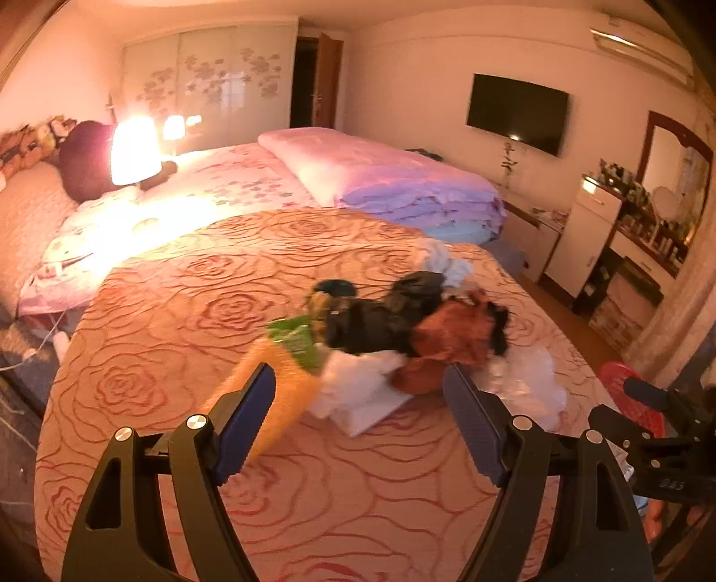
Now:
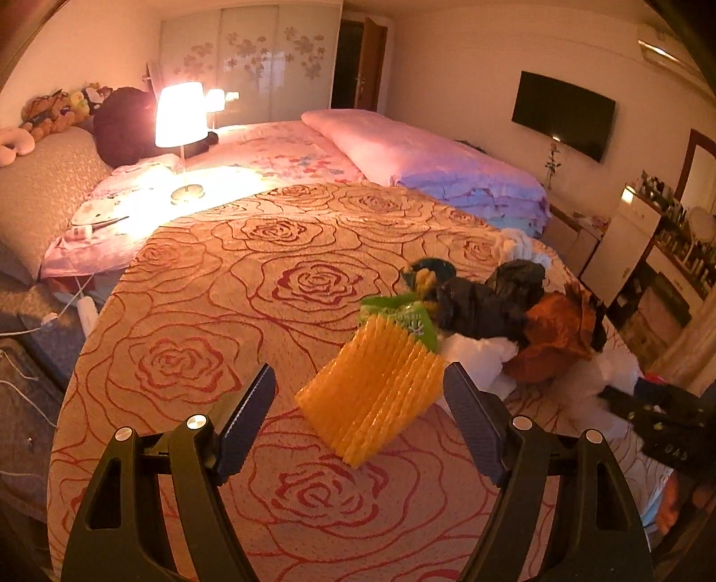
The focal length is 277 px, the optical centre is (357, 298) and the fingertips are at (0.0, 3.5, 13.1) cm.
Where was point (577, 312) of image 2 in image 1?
[473, 320]
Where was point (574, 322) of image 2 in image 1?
[468, 330]
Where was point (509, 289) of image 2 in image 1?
[401, 303]
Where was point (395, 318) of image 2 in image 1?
[281, 340]
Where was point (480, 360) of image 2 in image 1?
[356, 373]
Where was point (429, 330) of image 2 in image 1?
[310, 348]
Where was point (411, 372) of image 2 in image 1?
[286, 386]
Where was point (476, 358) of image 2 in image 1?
[352, 372]
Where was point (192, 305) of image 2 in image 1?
[135, 337]
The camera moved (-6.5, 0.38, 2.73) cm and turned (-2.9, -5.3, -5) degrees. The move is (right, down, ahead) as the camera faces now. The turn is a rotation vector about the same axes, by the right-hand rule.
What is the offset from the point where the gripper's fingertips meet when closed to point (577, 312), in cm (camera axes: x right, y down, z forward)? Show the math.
Match in image 1: (473, 320)
Lens distortion: too large to triangulate
Estimated depth ≈ 16.7 cm
Right of the camera ≈ 17.3 cm
Down from the camera ≈ 1.1 cm
From the fingertips = (right, down, depth) − fingertips = (17.3, 1.1, 16.7) − (0.0, 3.5, 13.1) = (17.3, -2.4, 3.6) cm
Between the fingers? no
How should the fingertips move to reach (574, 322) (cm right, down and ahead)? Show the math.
Match in image 1: (468, 330)
Lens distortion: too large to triangulate
Estimated depth ≈ 16.0 cm
Right of the camera ≈ 16.3 cm
Down from the camera ≈ 1.8 cm
From the fingertips = (right, down, depth) − fingertips = (16.3, 1.8, 16.0) − (0.0, 3.5, 13.1) = (16.3, -1.7, 2.9) cm
Between the fingers? no
